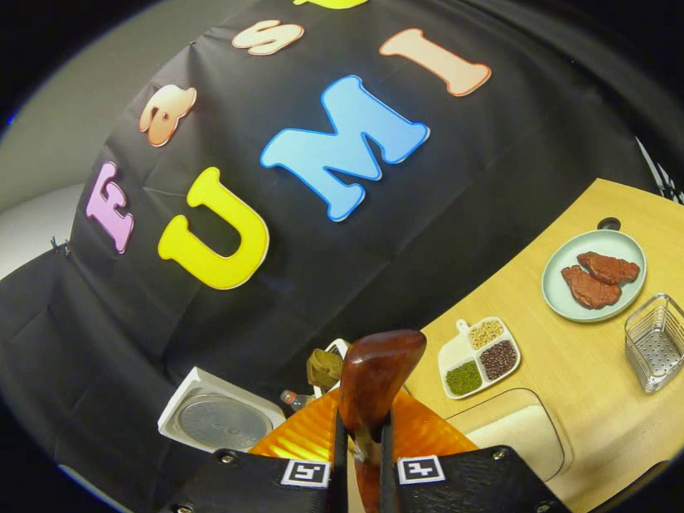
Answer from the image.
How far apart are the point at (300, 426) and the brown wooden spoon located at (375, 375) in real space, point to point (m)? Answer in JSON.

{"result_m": 0.047}

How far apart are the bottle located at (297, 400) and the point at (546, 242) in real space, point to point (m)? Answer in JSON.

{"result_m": 0.663}

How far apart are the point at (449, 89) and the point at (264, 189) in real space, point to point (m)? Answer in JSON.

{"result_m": 0.563}

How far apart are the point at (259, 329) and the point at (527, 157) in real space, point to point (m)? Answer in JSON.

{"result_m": 0.948}

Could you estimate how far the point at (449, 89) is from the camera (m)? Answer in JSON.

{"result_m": 0.511}

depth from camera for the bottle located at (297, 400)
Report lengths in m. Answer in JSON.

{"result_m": 0.448}

